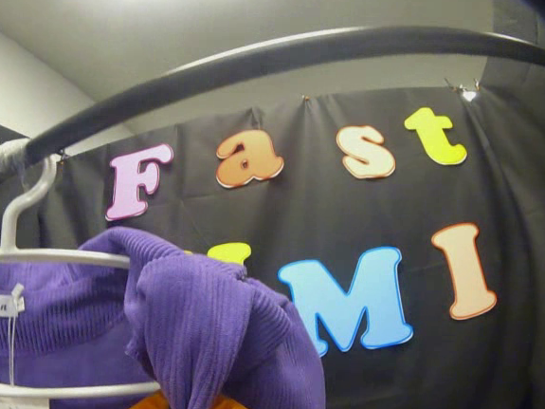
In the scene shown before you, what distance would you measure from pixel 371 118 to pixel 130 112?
3.416 ft

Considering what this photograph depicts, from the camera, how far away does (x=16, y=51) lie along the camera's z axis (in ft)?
4.082

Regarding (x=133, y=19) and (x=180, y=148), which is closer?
(x=180, y=148)

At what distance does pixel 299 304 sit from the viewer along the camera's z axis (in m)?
0.761

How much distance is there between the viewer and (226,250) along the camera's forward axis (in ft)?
2.793

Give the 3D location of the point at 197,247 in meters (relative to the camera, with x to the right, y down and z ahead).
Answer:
(-0.218, 0.141, 0.863)

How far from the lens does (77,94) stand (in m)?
1.774

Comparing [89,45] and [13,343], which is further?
[89,45]

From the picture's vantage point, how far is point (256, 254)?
839 millimetres

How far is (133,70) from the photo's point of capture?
190.2 cm

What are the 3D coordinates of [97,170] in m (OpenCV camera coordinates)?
(-0.672, -0.173, 1.046)

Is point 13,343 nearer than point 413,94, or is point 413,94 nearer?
point 13,343

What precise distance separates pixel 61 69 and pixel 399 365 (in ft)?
8.635

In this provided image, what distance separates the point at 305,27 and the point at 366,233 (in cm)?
178.0

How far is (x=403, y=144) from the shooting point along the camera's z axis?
37.84 inches

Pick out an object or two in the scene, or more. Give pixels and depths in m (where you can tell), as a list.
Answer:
- hanger (9, 255)
- rail (261, 66): 0.125 m

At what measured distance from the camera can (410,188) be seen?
2.898 feet

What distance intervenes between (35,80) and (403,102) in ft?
6.699
